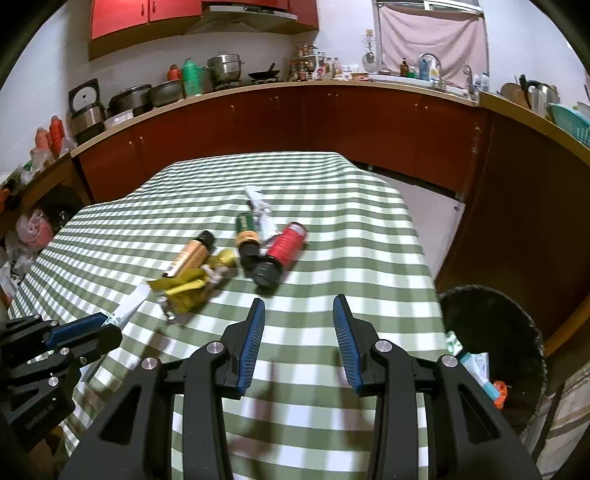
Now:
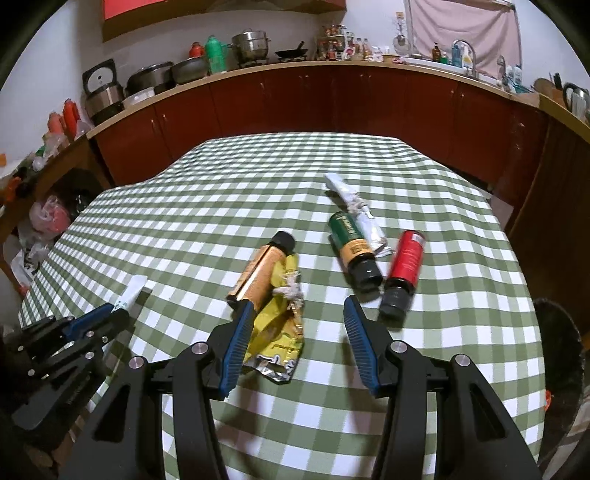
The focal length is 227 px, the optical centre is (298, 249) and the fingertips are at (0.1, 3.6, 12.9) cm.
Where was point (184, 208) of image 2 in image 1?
[144, 220]
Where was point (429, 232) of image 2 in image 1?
[323, 225]
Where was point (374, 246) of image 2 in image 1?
[266, 238]
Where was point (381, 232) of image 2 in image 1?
[274, 227]
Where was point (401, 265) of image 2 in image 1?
[275, 247]
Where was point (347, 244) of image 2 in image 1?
[239, 233]
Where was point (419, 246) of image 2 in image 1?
[294, 233]
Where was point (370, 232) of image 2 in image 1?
[265, 228]
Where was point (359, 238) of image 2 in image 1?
[248, 230]
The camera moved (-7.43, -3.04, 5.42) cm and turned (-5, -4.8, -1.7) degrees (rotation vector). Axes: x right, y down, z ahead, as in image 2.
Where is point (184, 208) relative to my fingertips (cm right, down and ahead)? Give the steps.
In image 1: (144, 220)
Lens distortion: too large to triangulate
Depth ~ 27.1 cm
Right of the camera ~ -15.1 cm
Down from the camera ~ -5.4 cm
Offset = (right, down, depth) - fingertips = (-15.1, -5.4, 27.1) - (0.1, 3.6, 12.9) = (-15.2, -9.0, 14.2) cm
Between the fingers? no
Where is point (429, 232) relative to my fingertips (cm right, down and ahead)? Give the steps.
In image 1: (323, 225)
Lens distortion: too large to triangulate
Depth ~ 18.9 cm
Right of the camera ~ 12.5 cm
Down from the camera ~ -1.6 cm
Offset = (right, down, depth) - fingertips = (12.5, -1.6, 18.9) - (0.1, 3.6, 12.9) = (12.4, -5.2, 6.0) cm
Between the fingers? no
